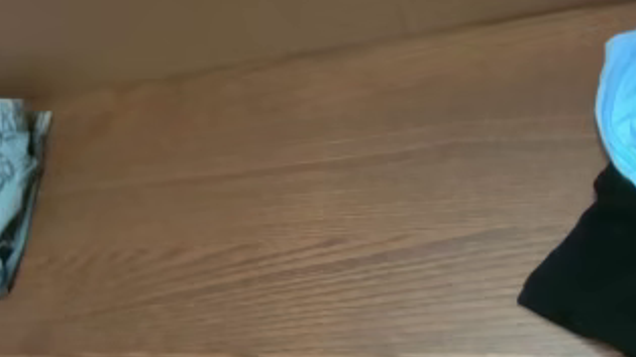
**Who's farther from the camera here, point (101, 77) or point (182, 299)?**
point (101, 77)

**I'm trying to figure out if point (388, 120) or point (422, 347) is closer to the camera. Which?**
point (422, 347)

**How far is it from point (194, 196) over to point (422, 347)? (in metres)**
0.323 metres

